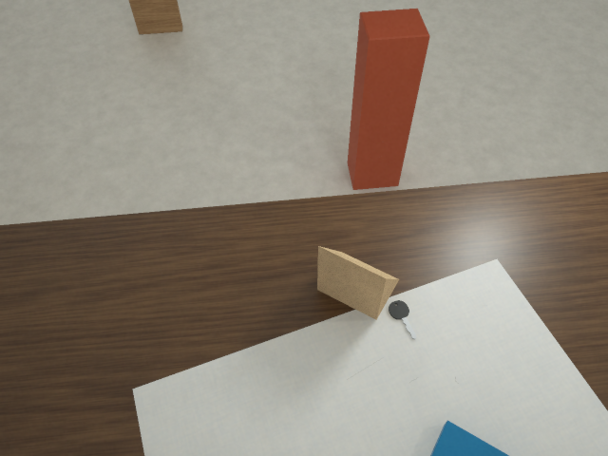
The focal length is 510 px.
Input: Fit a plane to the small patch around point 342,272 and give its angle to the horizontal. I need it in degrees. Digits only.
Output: 90
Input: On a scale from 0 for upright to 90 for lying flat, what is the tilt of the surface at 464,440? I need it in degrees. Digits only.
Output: 90
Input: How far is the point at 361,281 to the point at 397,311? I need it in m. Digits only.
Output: 0.088
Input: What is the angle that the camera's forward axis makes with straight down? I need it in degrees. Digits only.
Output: 36
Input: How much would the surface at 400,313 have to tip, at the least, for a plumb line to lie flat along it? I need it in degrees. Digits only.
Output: 89
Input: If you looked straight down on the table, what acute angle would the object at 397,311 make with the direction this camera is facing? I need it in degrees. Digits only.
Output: 21
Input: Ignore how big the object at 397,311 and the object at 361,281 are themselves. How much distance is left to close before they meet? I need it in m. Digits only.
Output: 0.005
